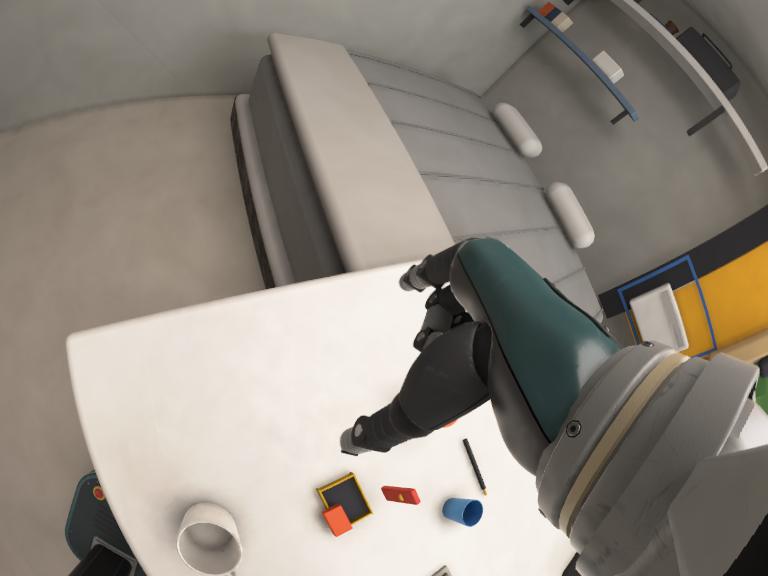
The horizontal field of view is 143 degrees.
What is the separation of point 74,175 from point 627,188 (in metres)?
3.594

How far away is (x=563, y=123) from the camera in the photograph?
204.5 centimetres

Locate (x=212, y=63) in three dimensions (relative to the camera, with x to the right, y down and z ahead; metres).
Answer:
(-1.064, -1.393, 1.348)

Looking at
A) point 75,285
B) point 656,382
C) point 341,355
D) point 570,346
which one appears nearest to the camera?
point 656,382

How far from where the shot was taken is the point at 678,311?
142.6 centimetres

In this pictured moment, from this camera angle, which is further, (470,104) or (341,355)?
(470,104)

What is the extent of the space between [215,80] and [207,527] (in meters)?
2.233

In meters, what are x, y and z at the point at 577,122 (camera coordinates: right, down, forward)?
(1.598, -1.367, 1.943)

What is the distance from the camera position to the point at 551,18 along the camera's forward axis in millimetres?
1436

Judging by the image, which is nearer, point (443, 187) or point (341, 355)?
point (341, 355)

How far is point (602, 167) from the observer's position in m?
1.892

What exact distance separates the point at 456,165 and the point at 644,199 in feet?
5.548

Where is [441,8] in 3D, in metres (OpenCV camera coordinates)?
(0.401, -1.950, 1.502)

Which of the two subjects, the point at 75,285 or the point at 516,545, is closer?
the point at 516,545

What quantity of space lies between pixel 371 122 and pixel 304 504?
1.119m

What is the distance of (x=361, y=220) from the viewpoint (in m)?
0.790

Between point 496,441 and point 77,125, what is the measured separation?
254.1 cm

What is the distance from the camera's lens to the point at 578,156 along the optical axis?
203.2 cm

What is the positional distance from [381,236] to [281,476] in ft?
1.993

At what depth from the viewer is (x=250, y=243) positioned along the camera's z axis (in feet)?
4.541

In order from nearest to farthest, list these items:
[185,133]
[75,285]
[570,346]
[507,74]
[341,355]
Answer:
[570,346] → [341,355] → [75,285] → [185,133] → [507,74]

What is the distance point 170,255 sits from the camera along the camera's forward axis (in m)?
1.155

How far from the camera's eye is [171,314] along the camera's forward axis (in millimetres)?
429
